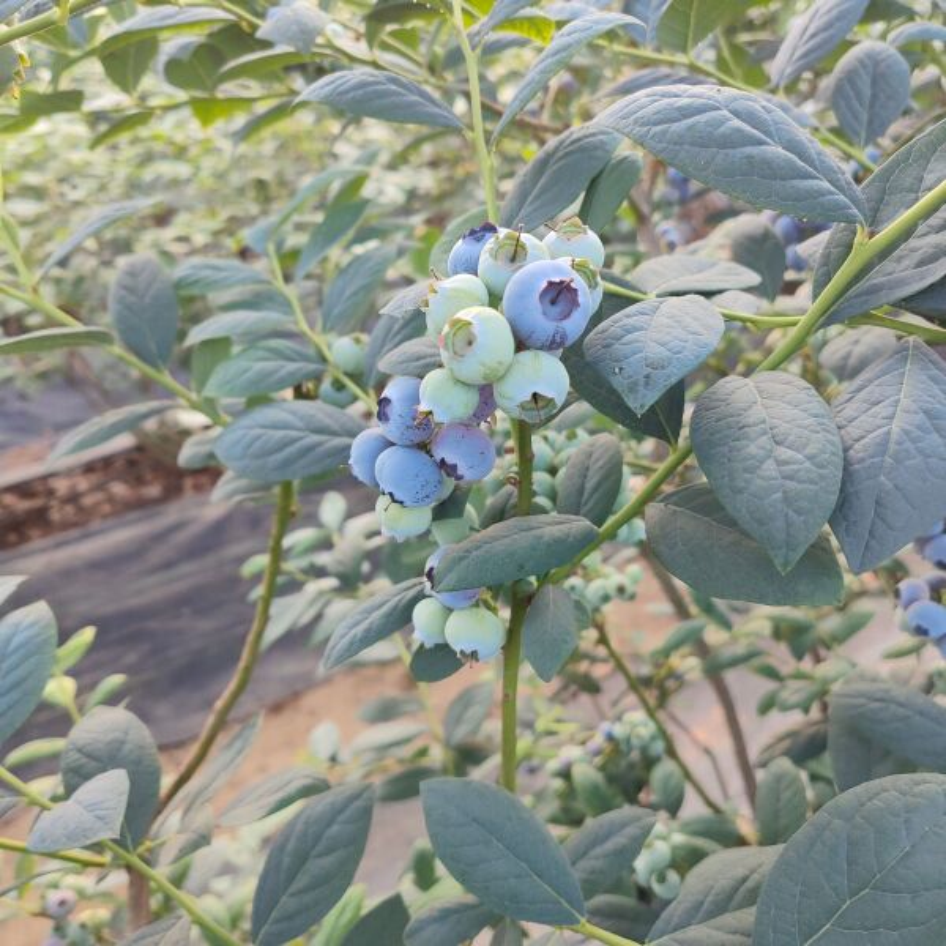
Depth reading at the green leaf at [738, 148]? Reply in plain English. About 28.9 cm from the camera.
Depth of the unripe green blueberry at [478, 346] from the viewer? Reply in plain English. The camera is 27.7 cm from the unripe green blueberry at [478, 346].
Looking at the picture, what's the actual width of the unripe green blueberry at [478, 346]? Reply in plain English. About 1.5 cm.
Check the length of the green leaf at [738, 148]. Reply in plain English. Somewhere around 5.3 cm.
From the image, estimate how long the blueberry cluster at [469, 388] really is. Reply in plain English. It measures roughly 8.3 cm.
